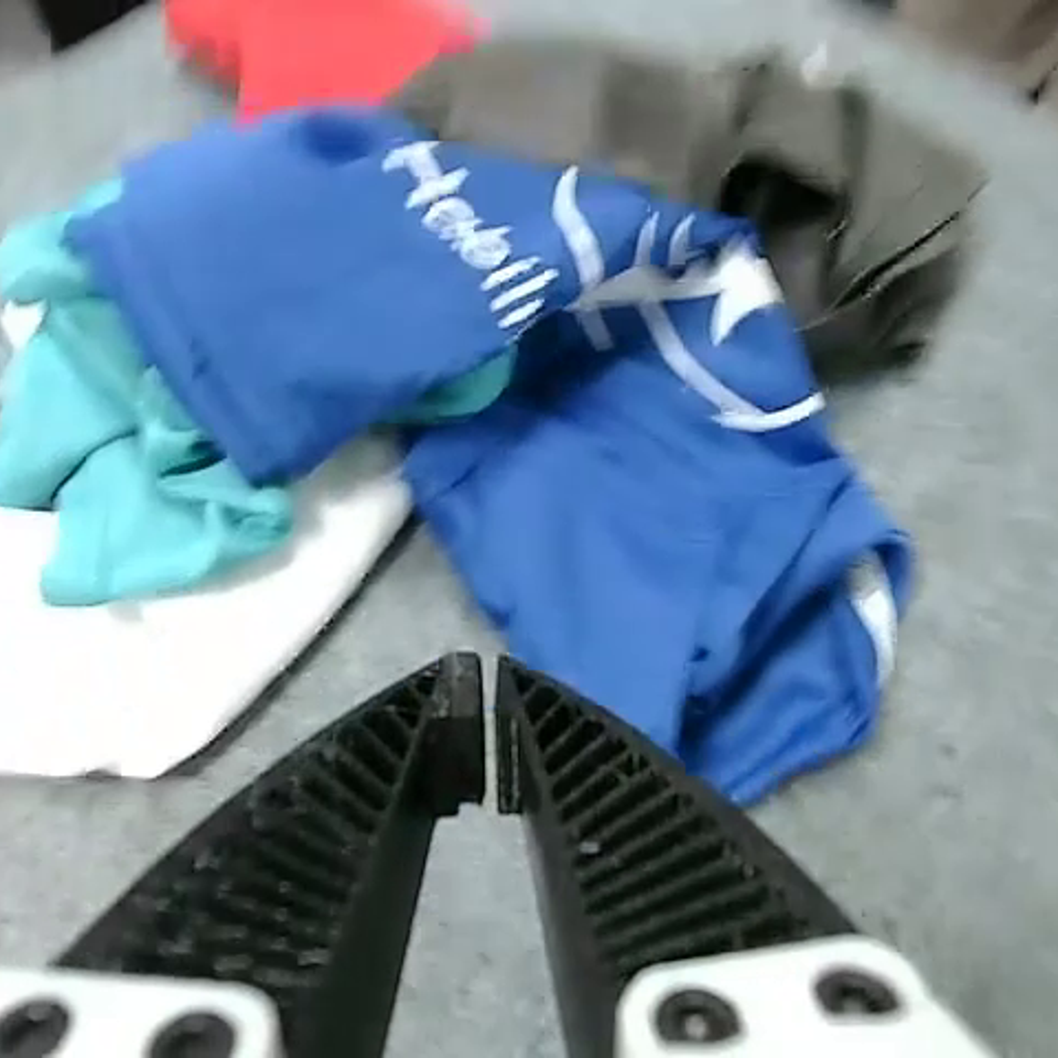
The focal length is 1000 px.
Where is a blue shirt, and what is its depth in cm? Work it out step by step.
Pixel: (609, 486)
Edge pixels: (183, 143), (896, 619)
Size in the image = √((896 - 183)² + (619 - 143)²) = 857 px
Actual size ≈ 25.9 cm
Distance from the camera = focal length × actual size / size in the image = 1000 × 25.9 / 857 = 30.2 cm
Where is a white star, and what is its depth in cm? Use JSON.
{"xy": [743, 287], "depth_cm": 32.5}
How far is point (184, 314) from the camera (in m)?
0.28
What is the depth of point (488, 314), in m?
0.29
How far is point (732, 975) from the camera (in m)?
0.08
